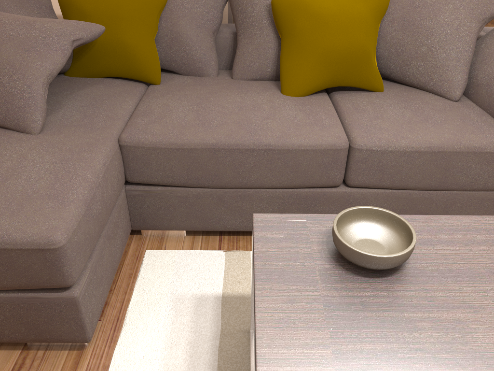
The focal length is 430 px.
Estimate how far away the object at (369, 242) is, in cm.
117.9
